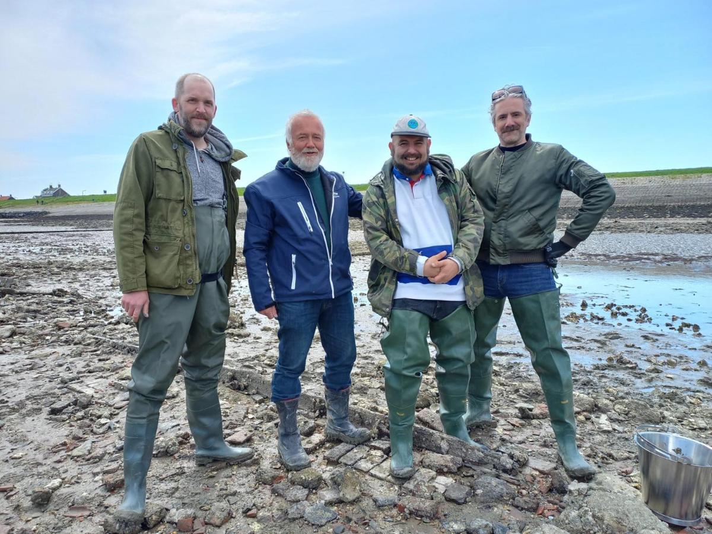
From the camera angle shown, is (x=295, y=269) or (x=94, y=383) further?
(x=94, y=383)

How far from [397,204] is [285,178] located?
862 mm

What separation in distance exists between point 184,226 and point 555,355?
9.12 feet

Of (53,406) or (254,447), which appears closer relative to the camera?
(254,447)

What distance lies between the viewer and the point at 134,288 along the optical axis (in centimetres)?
316

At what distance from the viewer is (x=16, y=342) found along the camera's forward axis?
7039 millimetres

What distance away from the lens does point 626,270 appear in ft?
39.4

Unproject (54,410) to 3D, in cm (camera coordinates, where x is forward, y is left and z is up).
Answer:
(483, 285, -136)

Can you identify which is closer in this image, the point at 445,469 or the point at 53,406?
the point at 445,469

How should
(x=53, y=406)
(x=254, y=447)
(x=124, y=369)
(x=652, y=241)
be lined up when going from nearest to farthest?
(x=254, y=447) < (x=53, y=406) < (x=124, y=369) < (x=652, y=241)

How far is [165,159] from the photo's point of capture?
3.31m

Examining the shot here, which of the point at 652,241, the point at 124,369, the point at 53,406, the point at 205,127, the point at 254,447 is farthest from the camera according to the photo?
the point at 652,241

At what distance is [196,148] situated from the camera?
355 centimetres

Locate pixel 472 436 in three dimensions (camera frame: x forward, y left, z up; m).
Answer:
(4.26, -0.97, -1.42)

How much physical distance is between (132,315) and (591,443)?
3.59 metres

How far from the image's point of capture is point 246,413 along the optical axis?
4703 millimetres

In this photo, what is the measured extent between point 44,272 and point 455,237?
13.3 metres

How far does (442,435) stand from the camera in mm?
3869

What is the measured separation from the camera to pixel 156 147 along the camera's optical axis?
3.30m

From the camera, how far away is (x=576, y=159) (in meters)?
3.77

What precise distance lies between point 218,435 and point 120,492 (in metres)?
0.74

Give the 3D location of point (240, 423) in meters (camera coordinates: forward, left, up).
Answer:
(4.52, 1.02, -1.39)

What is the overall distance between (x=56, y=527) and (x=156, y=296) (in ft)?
5.05
